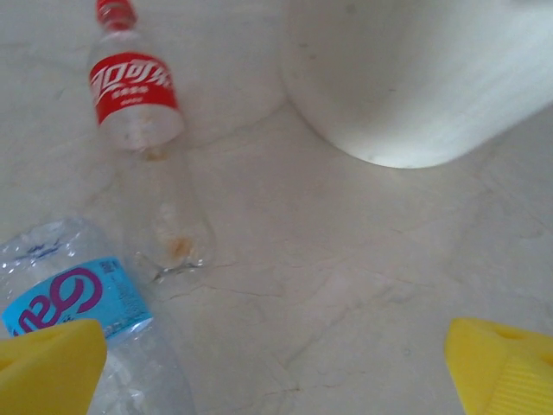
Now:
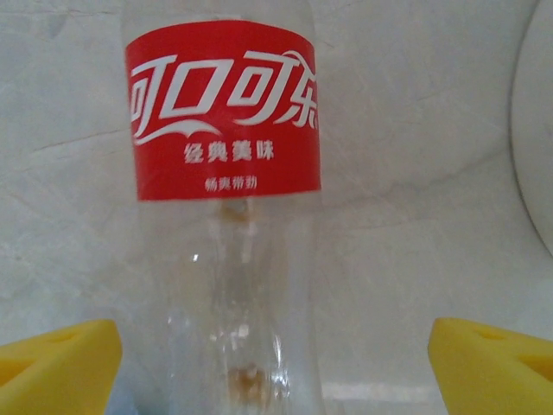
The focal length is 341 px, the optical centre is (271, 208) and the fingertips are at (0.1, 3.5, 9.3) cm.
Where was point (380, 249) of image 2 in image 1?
[236, 159]
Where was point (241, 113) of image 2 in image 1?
[132, 79]
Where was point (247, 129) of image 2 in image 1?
[135, 83]
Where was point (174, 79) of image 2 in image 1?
[106, 74]
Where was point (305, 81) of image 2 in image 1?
[160, 70]
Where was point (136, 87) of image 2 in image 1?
[94, 84]
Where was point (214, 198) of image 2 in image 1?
[125, 107]
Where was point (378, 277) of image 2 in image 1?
[239, 173]
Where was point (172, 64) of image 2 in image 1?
[105, 70]
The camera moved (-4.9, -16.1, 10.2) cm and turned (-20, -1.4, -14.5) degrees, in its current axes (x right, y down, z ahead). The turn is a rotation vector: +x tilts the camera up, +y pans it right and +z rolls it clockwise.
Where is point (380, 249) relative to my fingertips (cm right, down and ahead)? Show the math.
Match in image 1: (236, 159)
Lens distortion: small
Corrected for the turn = (236, 159) rotated by (20, 1.4, 14.5) degrees = (272, 19)
Shift in y = 19 - 249 = -230 px
Pixels from centre = 19 - 208 = -189 px
Depth = (focal length · move down - pixels from centre · move ahead) / shift = (341 · (-16.1) - (-189) · 10.2) / (-230) = (-5490.1 - (-1927.8)) / (-230) = -3562.3 / (-230) = 15.5 cm
Right of the camera = (x - centre x) · depth / focal length = (380 - 271) · 15.5 / 341 = 5.0 cm
Down from the camera = (y - centre y) · depth / focal length = (249 - 208) · 15.5 / 341 = 1.9 cm
From the fingertips = (right, down, depth) - fingertips = (5.0, 1.9, 15.5) - (0.1, 3.5, 9.3) = (4.9, -1.6, 6.2) cm
Would closing now pinch that exact spot? no
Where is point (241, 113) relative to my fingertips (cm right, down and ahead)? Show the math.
Match in image 1: (132, 79)
Lens distortion: small
Corrected for the turn = (132, 79) rotated by (20, 1.4, 14.5) degrees = (171, -124)
Shift in y = -124 - 113 = -237 px
Pixels from centre = -124 - 208 = -332 px
Depth = (focal length · move down - pixels from centre · move ahead) / shift = (341 · (-16.1) - (-332) · 10.2) / (-237) = (-5490.1 - (-3386.4)) / (-237) = -2103.7 / (-237) = 8.9 cm
Right of the camera = (x - centre x) · depth / focal length = (241 - 271) · 8.9 / 341 = -0.8 cm
Down from the camera = (y - centre y) · depth / focal length = (113 - 208) · 8.9 / 341 = -2.5 cm
From the fingertips = (right, down, depth) - fingertips = (-0.8, -2.5, 8.9) - (0.1, 3.5, 9.3) = (-0.9, -6.0, -0.4) cm
Would closing now pinch that exact spot? no
